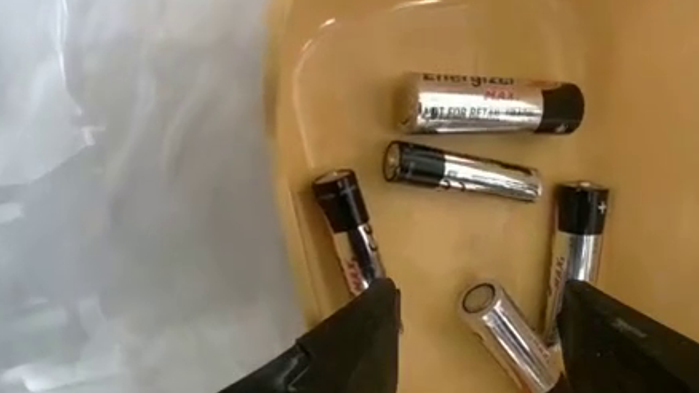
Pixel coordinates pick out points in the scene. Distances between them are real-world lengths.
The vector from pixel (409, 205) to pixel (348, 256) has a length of 2 centimeters.
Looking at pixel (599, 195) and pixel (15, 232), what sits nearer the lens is pixel (15, 232).
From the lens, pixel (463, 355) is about 15 centimeters away.
